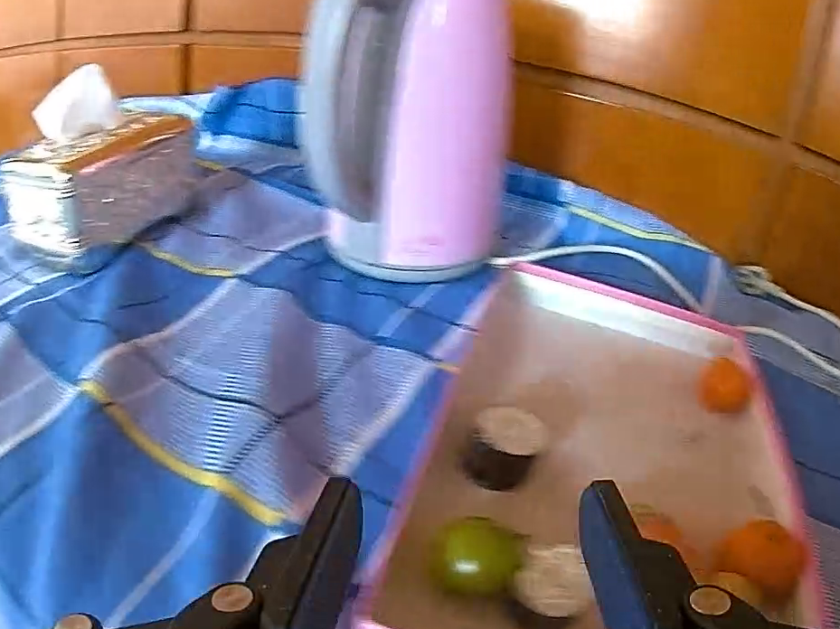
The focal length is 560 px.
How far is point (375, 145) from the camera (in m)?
0.359
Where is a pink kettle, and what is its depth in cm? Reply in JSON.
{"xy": [405, 92], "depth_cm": 34.1}
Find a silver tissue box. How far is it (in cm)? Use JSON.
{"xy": [78, 198], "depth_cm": 34.7}
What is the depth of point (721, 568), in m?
0.221
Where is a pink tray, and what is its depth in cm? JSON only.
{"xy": [606, 361], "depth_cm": 36.8}
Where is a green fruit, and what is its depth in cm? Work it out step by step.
Location: (475, 553)
Edge pixels: (432, 553), (521, 559)
Apparent span = √((521 - 432)² + (559 - 553)²) = 89 px
True span ≈ 3.3 cm
Depth = focal length × true span / apparent span = 560 × 3.3 / 89 = 20.8 cm
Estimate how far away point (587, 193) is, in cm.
54.8
